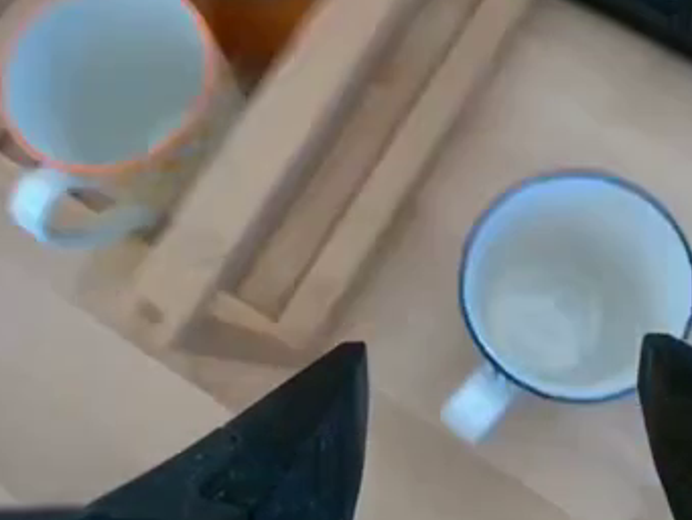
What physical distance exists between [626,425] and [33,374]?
30.6cm

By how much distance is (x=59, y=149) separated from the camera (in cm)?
27.1

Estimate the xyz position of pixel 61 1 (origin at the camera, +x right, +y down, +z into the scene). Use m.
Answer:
(-0.111, -0.102, 0.278)

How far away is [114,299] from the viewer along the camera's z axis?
369 millimetres

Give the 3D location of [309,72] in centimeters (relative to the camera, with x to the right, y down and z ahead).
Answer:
(-1.0, -5.3, 19.0)

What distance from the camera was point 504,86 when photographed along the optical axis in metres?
0.359

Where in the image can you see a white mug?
(577,293)

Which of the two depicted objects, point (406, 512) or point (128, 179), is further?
point (406, 512)

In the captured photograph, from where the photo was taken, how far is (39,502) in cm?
35.1

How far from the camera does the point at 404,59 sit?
36.8cm

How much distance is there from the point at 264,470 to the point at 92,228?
25.3 centimetres

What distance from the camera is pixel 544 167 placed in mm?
345

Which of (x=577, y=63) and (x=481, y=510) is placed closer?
(x=481, y=510)

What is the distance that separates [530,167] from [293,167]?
19.7 cm

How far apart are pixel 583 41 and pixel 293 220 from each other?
0.191 metres

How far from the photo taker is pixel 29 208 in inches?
10.95

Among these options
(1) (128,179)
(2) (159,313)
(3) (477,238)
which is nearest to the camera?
(2) (159,313)

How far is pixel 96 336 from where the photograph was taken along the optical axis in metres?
0.366
